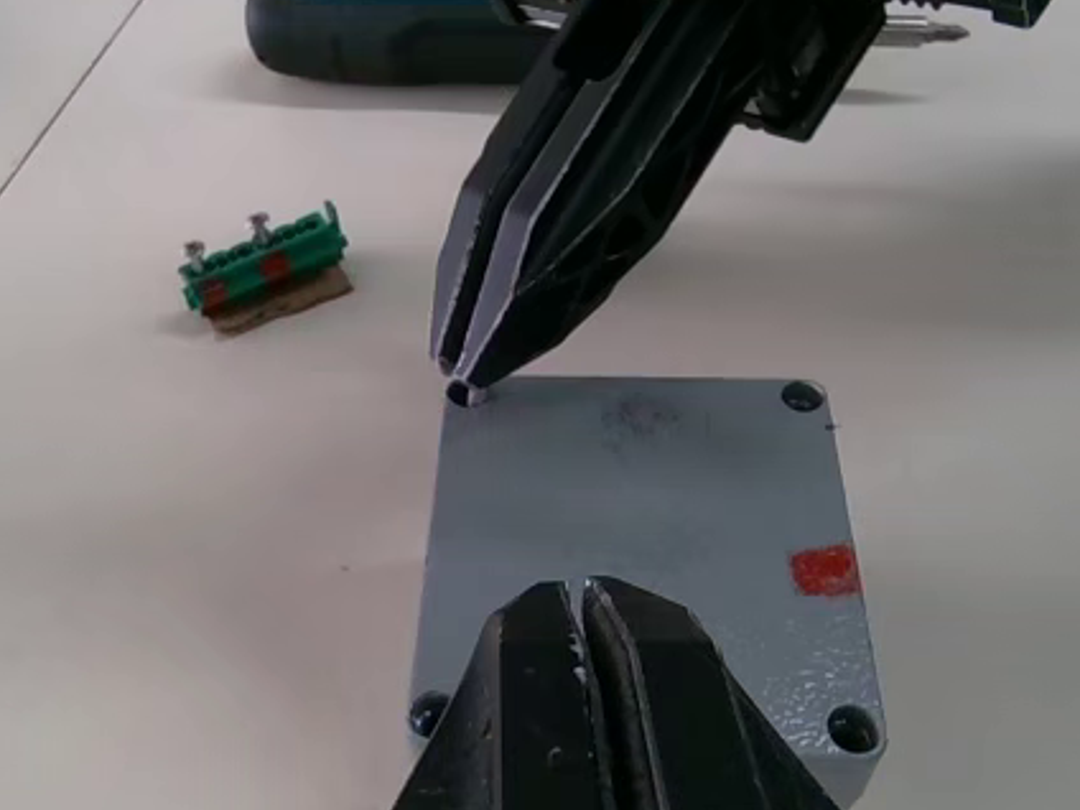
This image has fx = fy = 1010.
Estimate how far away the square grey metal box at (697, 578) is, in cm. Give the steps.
Real size ≈ 7.2 cm
Endpoints: (428, 545), (863, 599)
Apparent size = √((863 - 428)² + (599 - 545)²) = 438 px
Depth = focal length × real size / apparent size = 1010 × 7.2 / 438 = 16.6 cm
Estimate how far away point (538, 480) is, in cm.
17.6
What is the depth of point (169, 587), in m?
0.244
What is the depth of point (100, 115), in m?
0.364
